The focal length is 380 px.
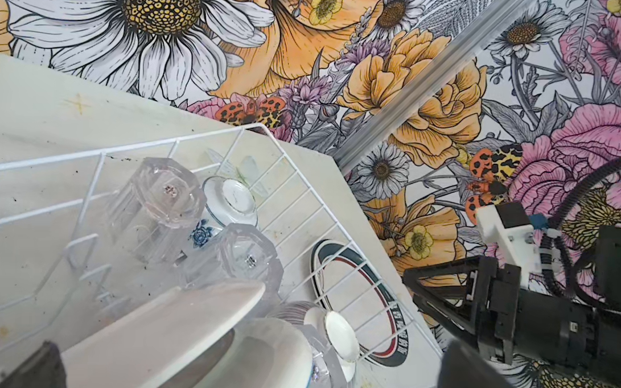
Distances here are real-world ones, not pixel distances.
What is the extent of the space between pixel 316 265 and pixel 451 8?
515 mm

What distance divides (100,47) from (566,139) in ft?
2.469

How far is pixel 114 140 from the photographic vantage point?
0.443m

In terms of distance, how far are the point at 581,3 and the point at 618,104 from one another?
18.0 cm

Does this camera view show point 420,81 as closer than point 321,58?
No

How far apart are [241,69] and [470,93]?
1.561ft

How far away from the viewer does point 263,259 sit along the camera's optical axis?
342 millimetres

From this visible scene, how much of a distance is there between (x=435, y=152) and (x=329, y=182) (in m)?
0.231

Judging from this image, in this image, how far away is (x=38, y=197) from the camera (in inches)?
13.18

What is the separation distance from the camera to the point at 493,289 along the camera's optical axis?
0.394m

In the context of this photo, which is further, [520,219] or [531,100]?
[531,100]

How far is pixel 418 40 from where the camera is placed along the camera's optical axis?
0.753 metres

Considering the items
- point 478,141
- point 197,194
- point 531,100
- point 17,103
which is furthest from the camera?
point 478,141

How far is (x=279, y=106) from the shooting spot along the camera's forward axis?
2.356 feet

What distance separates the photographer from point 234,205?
0.409 m

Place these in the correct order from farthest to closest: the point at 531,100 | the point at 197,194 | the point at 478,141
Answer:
the point at 478,141 > the point at 531,100 > the point at 197,194

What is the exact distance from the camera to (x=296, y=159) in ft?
2.524

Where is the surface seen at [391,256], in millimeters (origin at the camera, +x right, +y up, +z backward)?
(167, -119, -883)

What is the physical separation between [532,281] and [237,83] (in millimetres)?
469

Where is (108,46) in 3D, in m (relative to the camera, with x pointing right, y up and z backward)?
(-0.272, 0.185, -0.466)

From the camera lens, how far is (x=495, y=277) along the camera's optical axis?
0.397 metres

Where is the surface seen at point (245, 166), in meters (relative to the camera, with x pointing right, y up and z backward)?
(-0.110, 0.044, -0.621)

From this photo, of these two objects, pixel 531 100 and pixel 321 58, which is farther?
pixel 531 100
